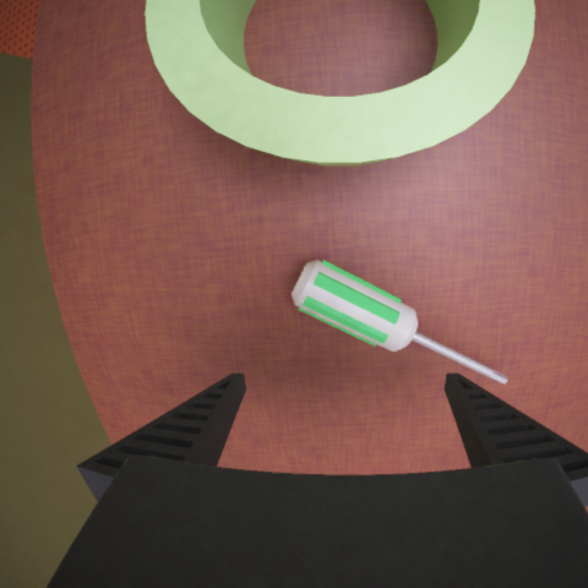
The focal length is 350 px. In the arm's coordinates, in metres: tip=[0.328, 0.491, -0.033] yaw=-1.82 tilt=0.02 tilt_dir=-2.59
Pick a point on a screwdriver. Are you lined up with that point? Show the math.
Screwdriver: at (368, 312)
Spot straight below the gripper: (344, 345)
Offset right in the picture: about 0.009 m
Offset up in the picture: about 0.023 m
Picture right, in the arm's axes = (cos(yaw), sin(yaw)) = (cos(-1.82), sin(-1.82)) = (-0.247, -0.969)
Picture up, in the arm's axes = (-sin(yaw), cos(yaw)) = (0.969, -0.247)
Move = offset right * picture right + offset up * picture up = 0.009 * (-0.247, -0.969) + 0.023 * (0.969, -0.247) = (0.020, -0.014) m
Goal = tip + move = (0.328, 0.491) + (0.020, -0.014) = (0.348, 0.477) m
Length of the move = sqrt(0.020^2 + (-0.014)^2) = 0.024 m
Lined up (within 0.02 m)? 0.024 >= 0.02, so no
